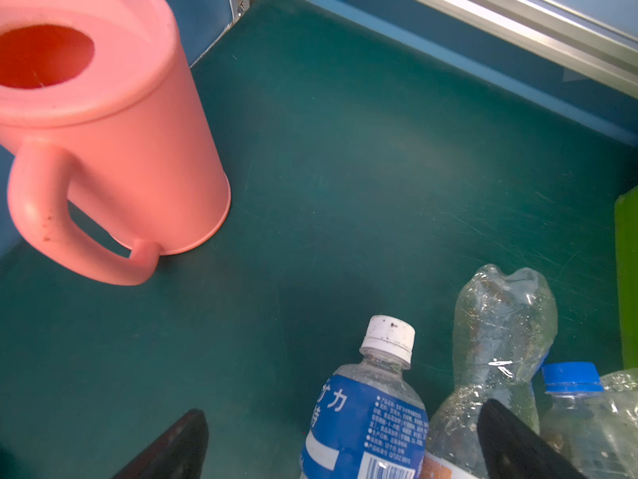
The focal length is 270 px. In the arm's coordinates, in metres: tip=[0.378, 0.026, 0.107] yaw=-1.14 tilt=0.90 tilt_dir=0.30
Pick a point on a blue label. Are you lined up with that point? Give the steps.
Blue label: at (368, 431)
Going straight down, the gripper lands at: (320, 404)
Gap right in the image ≈ 0.021 m
Gap up in the image ≈ -0.011 m
Image right, in the arm's axes = (cos(yaw), sin(yaw)) = (cos(-1.14), sin(-1.14)) = (0.418, -0.909)
Image up, in the arm's axes = (-sin(yaw), cos(yaw)) = (0.909, 0.418)
Move = gap right * image right + gap up * image up = 0.021 * (0.418, -0.909) + (-0.011) * (0.909, 0.418) = (-0.001, -0.024) m
New position = tip + move = (0.378, 0.026) + (-0.001, -0.024) = (0.377, 0.002) m
Length of the move = sqrt((-0.001)^2 + (-0.024)^2) = 0.024 m
Lined up (within 0.02 m)? 0.024 >= 0.02, so no
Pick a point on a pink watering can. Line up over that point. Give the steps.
Pink watering can: at (78, 90)
Going straight down, the gripper lands at: (320, 404)
Gap right in the image ≈ -0.101 m
Gap up in the image ≈ 0.105 m
Image right, in the arm's axes = (cos(yaw), sin(yaw)) = (cos(-1.14), sin(-1.14)) = (0.418, -0.909)
Image up, in the arm's axes = (-sin(yaw), cos(yaw)) = (0.909, 0.418)
Move = gap right * image right + gap up * image up = -0.101 * (0.418, -0.909) + 0.105 * (0.909, 0.418) = (0.053, 0.136) m
New position = tip + move = (0.378, 0.026) + (0.053, 0.136) = (0.431, 0.162) m
Length of the move = sqrt(0.053^2 + 0.136^2) = 0.146 m
Lined up to begin with (within 0.02 m)? 0.146 >= 0.02, so no
